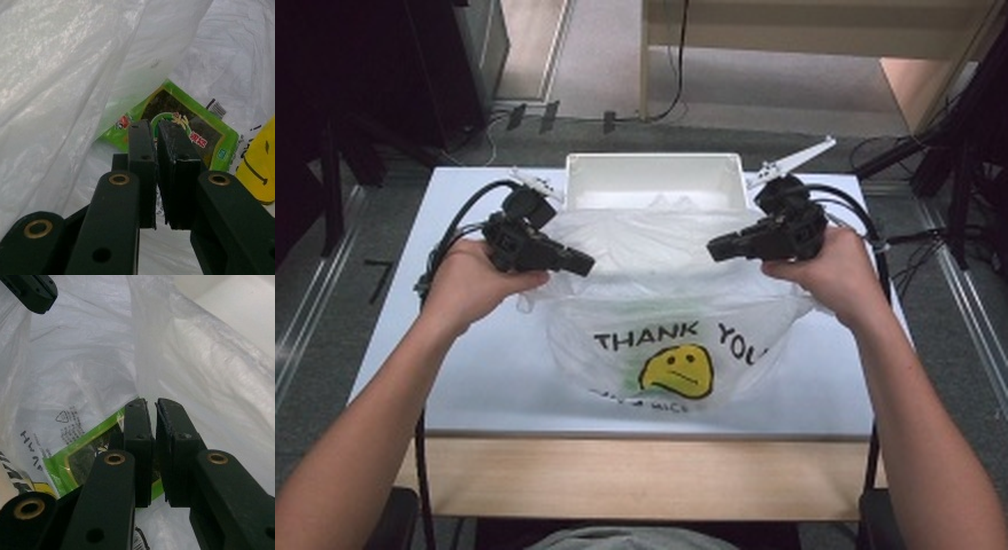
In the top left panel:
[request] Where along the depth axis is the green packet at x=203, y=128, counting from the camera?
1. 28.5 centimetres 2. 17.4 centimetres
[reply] 1.
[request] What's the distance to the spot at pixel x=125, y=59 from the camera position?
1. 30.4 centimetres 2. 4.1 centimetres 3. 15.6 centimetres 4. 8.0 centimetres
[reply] 1.
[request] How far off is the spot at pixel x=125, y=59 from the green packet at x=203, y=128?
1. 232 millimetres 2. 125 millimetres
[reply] 2.
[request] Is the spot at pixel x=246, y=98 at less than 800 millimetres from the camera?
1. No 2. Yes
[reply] 2.
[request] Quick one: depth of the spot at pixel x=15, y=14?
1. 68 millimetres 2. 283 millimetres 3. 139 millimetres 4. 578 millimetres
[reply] 2.
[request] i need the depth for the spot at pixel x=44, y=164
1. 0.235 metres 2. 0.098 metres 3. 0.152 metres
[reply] 1.
